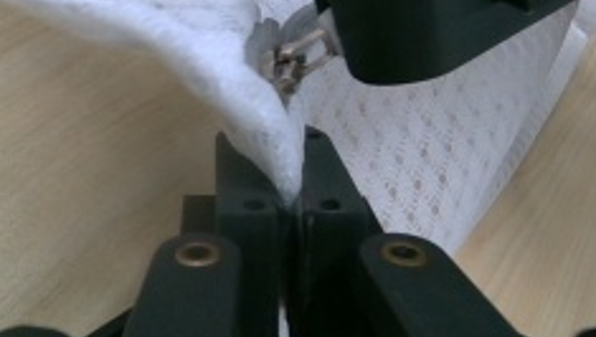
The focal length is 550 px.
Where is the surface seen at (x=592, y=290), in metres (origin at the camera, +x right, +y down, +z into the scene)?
(0.111, 0.046, 0.235)

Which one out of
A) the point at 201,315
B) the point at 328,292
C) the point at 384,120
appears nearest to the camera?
the point at 201,315

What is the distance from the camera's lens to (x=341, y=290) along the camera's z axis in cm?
8.2

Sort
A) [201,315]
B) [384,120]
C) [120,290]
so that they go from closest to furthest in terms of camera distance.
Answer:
[201,315] < [120,290] < [384,120]

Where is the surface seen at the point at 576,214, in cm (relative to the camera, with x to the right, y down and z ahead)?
(11.2, 1.8, 24.6)

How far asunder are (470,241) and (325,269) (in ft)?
0.401

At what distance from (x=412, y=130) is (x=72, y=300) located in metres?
0.109

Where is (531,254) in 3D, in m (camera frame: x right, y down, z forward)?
(0.082, 0.030, 0.214)

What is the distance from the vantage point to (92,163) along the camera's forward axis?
0.111 m

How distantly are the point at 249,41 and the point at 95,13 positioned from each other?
28 mm

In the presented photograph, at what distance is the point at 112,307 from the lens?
0.106 meters

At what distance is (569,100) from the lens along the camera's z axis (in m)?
0.276

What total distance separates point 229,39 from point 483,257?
0.439ft

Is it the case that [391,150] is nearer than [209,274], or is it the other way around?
[209,274]

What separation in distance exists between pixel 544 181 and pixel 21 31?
204mm

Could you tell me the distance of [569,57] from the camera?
0.939 feet

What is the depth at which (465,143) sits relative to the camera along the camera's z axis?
18.0cm

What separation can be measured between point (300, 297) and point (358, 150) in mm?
83

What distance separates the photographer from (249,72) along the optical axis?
0.090 m

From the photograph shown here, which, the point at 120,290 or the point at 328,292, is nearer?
the point at 328,292

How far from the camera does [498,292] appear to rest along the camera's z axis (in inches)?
7.62

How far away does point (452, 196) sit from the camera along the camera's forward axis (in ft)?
0.585

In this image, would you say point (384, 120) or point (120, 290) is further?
point (384, 120)
